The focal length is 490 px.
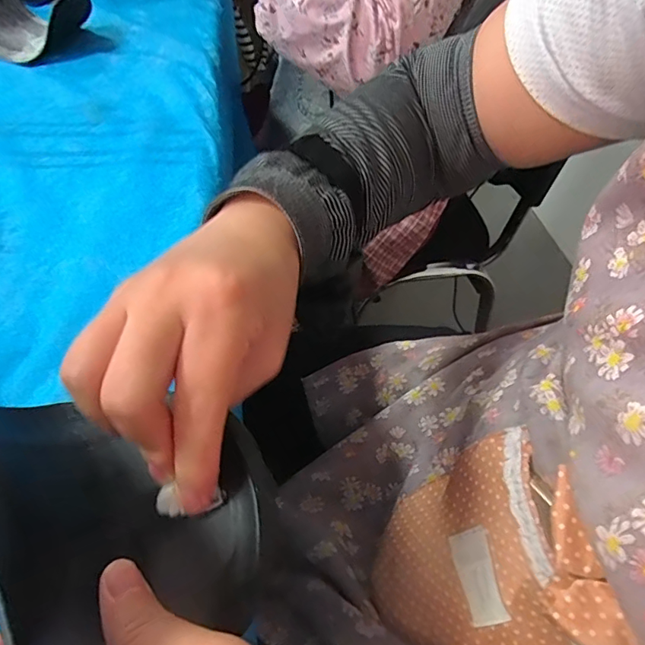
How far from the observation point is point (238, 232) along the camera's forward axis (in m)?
0.222

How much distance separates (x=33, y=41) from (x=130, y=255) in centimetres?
42.4

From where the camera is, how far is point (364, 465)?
46.0 cm

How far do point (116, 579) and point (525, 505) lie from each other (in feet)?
0.709

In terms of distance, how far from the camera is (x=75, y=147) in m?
0.423

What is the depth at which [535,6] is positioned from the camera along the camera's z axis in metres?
0.288

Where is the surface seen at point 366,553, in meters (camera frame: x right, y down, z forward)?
(0.039, 0.202, 0.409)

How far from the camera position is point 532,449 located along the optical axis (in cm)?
28.4

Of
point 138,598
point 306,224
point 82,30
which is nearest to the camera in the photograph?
point 138,598

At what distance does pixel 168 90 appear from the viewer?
507 millimetres

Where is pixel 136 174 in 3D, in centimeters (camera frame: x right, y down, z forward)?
(-14.7, -11.5, 39.1)

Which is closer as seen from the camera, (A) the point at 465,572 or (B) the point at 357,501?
(A) the point at 465,572

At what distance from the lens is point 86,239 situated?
1.068 feet

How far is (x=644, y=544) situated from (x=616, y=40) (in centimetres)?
23.8

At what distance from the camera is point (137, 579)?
157mm

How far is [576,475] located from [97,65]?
23.61 inches

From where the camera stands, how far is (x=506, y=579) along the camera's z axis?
273 millimetres

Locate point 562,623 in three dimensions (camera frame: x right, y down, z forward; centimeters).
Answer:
(11.2, 14.1, 21.9)

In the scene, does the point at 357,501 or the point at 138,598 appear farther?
the point at 357,501

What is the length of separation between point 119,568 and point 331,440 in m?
0.359

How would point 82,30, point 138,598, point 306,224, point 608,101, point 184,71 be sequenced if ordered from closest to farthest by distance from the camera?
1. point 138,598
2. point 306,224
3. point 608,101
4. point 184,71
5. point 82,30

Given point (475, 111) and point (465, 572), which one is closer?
point (465, 572)

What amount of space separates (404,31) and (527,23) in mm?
233
